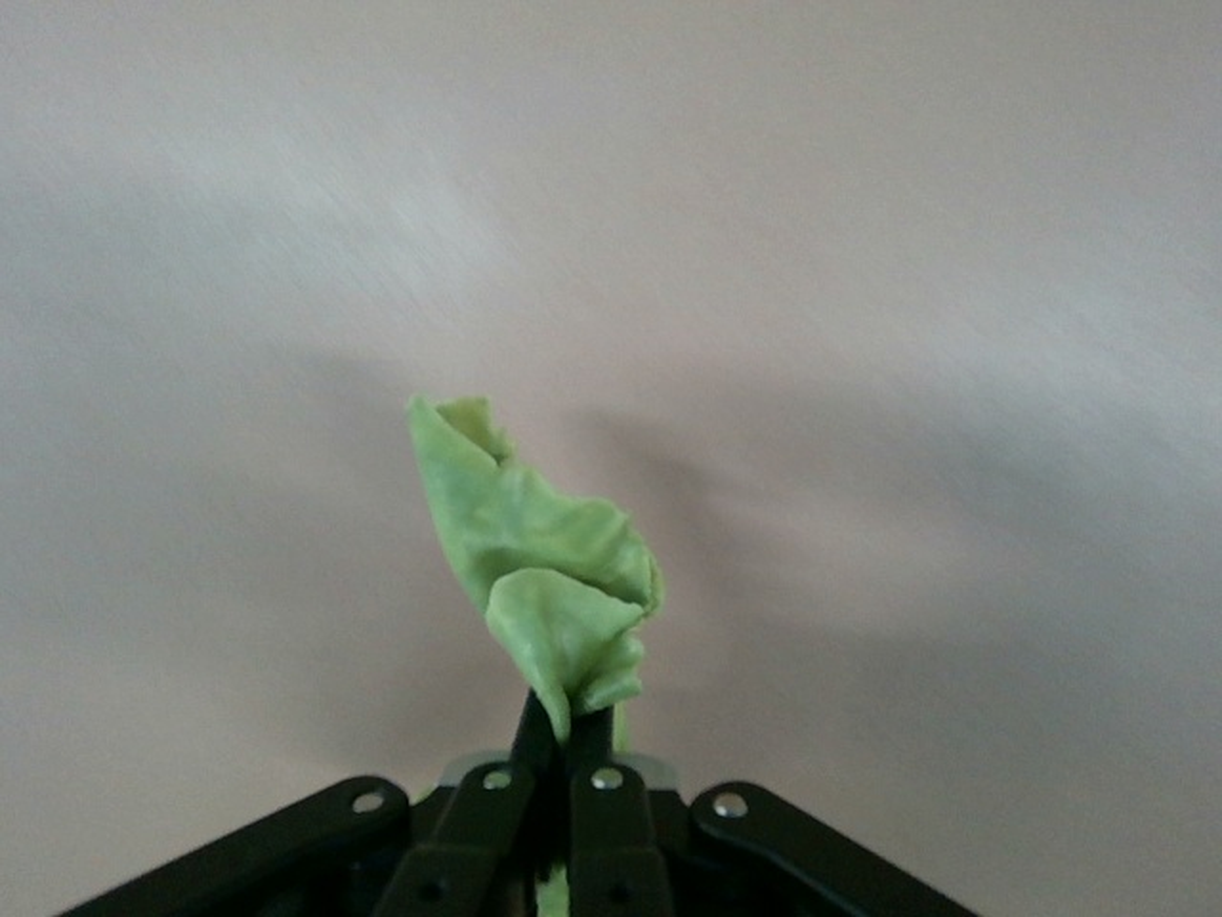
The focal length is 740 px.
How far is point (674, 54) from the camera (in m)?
0.21
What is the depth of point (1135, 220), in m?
0.21
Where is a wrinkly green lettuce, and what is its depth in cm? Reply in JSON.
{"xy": [562, 577], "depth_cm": 14.4}
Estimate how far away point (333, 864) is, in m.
0.10
